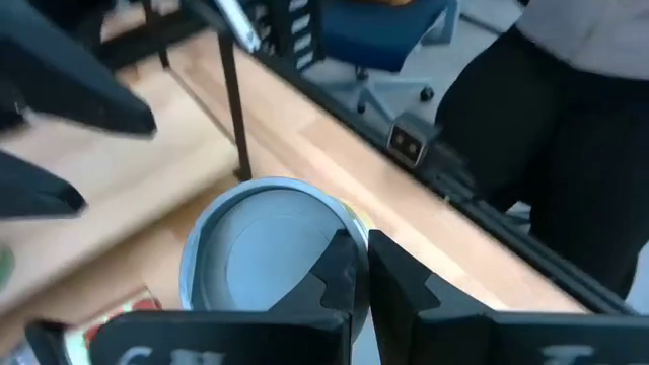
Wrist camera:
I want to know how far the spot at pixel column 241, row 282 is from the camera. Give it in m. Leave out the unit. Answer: 0.117
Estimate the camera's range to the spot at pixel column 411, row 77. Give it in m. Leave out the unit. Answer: 1.706
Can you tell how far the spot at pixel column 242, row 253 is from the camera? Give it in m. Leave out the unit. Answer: 0.117
